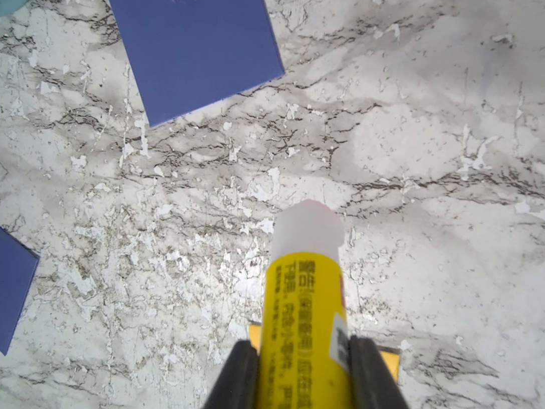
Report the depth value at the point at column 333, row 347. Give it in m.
0.077 m
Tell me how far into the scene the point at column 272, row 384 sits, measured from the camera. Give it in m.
0.073 m
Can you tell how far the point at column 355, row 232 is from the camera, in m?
0.229 m
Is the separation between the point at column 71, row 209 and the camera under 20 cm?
Nope
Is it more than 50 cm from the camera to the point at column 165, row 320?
Nope
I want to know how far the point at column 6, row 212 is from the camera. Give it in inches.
12.4 in
